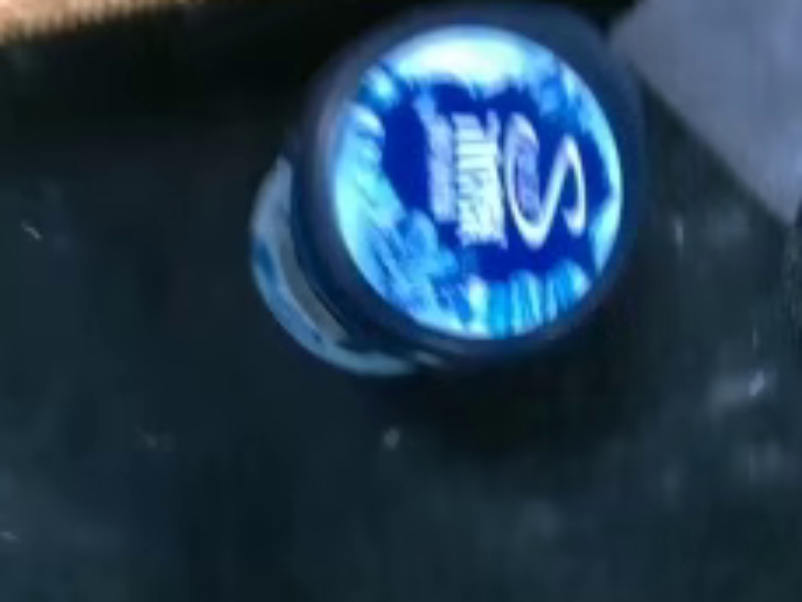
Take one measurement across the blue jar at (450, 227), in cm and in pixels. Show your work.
Actual span ≈ 4.8 cm
Edge pixels: (450, 8), (450, 365)
Span in the image = 365 - 8 = 357 px
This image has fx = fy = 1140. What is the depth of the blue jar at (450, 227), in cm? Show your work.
Depth = focal length · actual span / span in the image = 1140 · 4.8 / 357 = 15.3 cm
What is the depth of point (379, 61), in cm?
15.0
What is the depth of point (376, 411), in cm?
22.7
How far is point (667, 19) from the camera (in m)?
0.219
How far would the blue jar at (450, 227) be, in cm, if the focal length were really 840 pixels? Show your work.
Depth = focal length · actual span / span in the image = 840 · 4.8 / 357 = 11.3 cm
